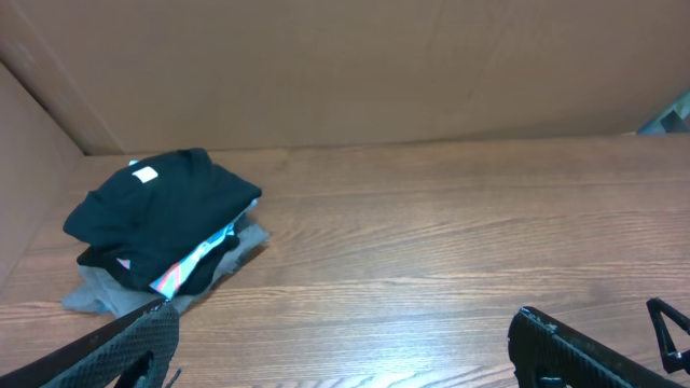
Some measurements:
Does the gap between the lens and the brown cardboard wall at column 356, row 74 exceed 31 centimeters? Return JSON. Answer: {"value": true}
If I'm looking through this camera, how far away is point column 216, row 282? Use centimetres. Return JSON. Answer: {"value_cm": 63.6}
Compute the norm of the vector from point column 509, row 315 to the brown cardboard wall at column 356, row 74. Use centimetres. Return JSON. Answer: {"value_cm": 53.5}
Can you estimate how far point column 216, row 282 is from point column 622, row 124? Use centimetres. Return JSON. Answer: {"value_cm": 110.7}
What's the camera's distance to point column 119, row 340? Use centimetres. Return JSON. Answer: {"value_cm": 7.1}
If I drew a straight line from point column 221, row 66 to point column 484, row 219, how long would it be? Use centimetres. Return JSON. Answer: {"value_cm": 61.6}
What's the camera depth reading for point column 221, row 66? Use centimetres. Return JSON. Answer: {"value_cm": 66.0}
